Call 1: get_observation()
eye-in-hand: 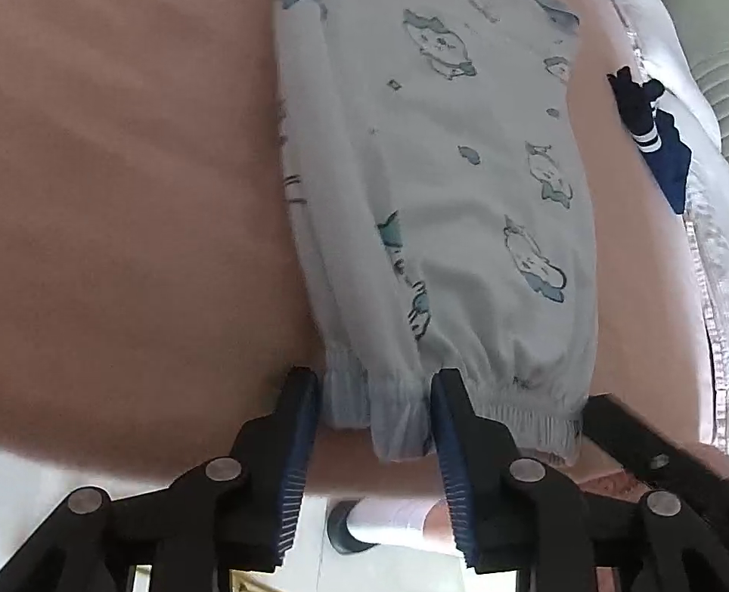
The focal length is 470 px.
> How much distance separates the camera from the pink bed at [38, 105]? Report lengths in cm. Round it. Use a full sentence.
The pink bed at [38, 105] lies at roughly 9cm from the camera.
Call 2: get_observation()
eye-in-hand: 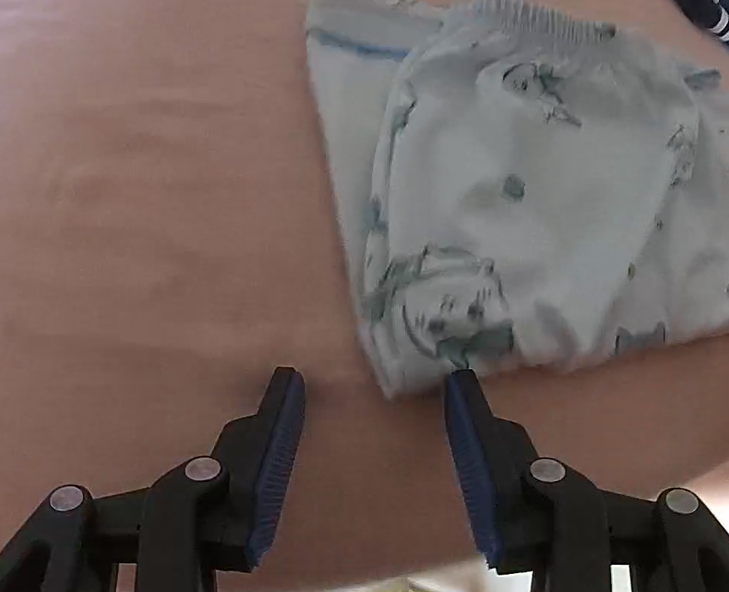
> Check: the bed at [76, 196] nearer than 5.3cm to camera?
No.
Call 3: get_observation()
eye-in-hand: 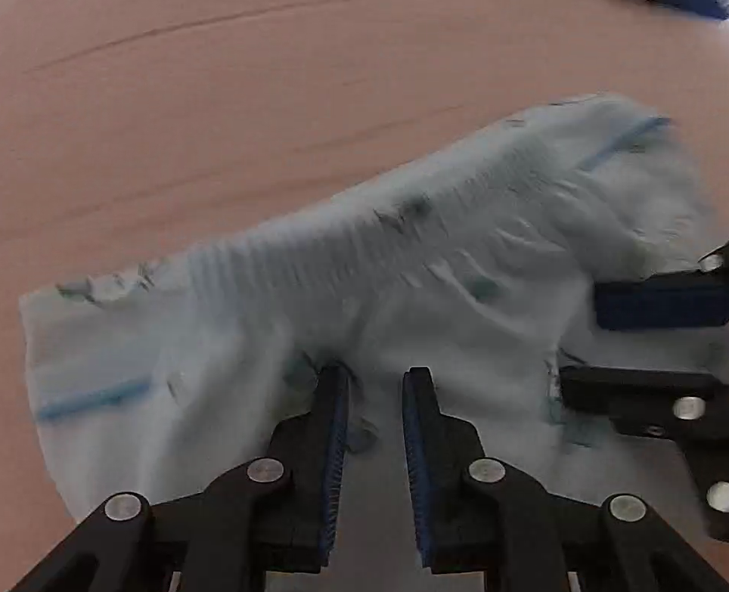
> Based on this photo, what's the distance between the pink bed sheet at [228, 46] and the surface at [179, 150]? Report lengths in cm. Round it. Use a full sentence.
The pink bed sheet at [228, 46] and the surface at [179, 150] are 7cm apart.
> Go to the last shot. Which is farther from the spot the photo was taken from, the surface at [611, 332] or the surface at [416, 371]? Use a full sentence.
Out of the surface at [611, 332] and the surface at [416, 371], the one further from the camera is the surface at [611, 332].
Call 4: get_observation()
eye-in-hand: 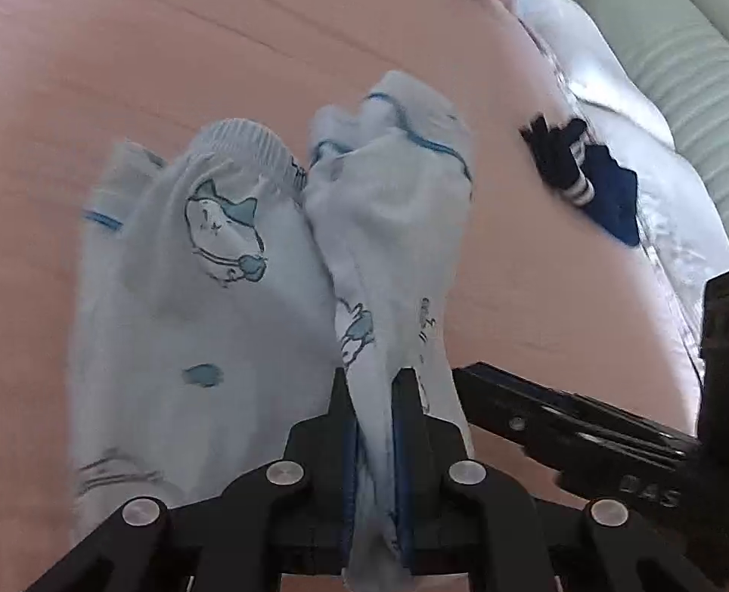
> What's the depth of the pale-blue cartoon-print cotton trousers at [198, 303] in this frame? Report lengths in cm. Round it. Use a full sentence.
Relative to the camera, the pale-blue cartoon-print cotton trousers at [198, 303] sit at a depth of 14cm.
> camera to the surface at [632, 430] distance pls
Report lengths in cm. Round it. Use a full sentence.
The estimated depth of the surface at [632, 430] from the camera is 14cm.
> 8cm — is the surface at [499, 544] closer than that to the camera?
Yes.
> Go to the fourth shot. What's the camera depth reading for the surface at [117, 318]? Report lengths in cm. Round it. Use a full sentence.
In camera coordinates, the surface at [117, 318] has a depth of 13cm.
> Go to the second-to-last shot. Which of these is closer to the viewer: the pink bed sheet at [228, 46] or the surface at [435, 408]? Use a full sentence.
Of the surface at [435, 408] and the pink bed sheet at [228, 46], the one nearer the lens is the surface at [435, 408].
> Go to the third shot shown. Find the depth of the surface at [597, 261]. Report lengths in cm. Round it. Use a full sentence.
Looking through the camera, the surface at [597, 261] is about 13cm away.
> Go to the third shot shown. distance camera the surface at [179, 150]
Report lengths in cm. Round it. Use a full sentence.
The distance between the camera and the surface at [179, 150] comes out to 16cm.
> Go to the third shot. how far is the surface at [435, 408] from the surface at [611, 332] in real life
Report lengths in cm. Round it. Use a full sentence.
The surface at [611, 332] and the surface at [435, 408] are 7cm apart.
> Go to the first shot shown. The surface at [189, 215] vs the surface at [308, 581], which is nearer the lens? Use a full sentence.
Between the surface at [189, 215] and the surface at [308, 581], the one closer to the camera is the surface at [189, 215].
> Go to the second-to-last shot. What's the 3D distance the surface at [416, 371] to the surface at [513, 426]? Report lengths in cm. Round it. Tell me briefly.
Straight-line distance, the surface at [416, 371] to the surface at [513, 426]: 3cm.
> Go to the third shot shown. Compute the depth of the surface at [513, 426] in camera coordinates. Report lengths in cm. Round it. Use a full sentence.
The surface at [513, 426] has a depth from the camera of 12cm.
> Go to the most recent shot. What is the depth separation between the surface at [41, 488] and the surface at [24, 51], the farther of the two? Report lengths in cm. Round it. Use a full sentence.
How much farther the surface at [24, 51] is than the surface at [41, 488] from the camera: 5cm.
